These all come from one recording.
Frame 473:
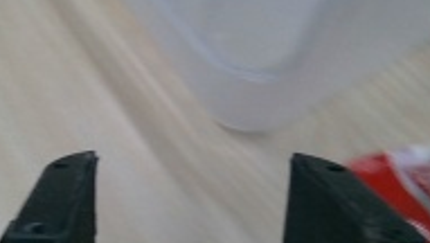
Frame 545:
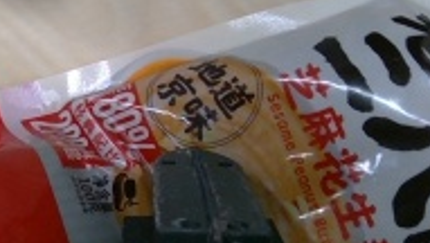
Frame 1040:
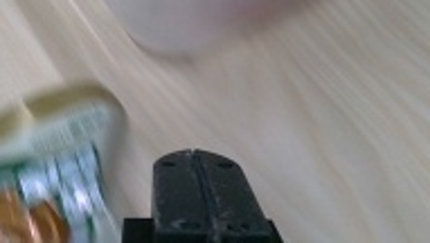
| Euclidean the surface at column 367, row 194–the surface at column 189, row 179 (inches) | 3.9 |
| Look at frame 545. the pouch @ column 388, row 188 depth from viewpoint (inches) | 3.7 |
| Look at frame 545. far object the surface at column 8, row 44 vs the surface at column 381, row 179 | surface at column 8, row 44 |
